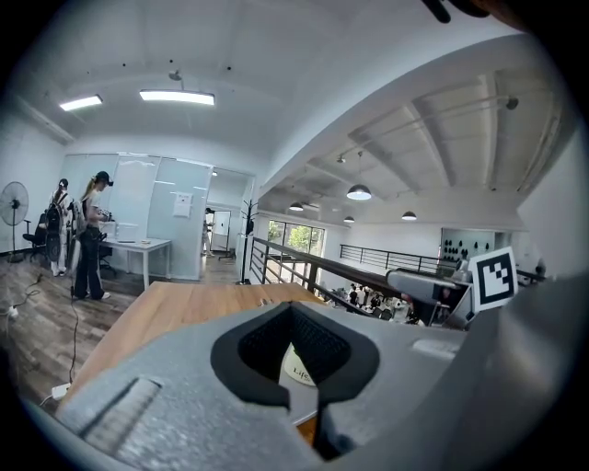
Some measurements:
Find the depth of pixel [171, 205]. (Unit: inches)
86.1 in.
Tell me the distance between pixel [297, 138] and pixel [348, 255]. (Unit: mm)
7005 mm.
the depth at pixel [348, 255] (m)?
7.457 m.
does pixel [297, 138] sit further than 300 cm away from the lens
No.
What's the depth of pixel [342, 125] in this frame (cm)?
100.1 cm.
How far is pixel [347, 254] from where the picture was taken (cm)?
752.0 cm.
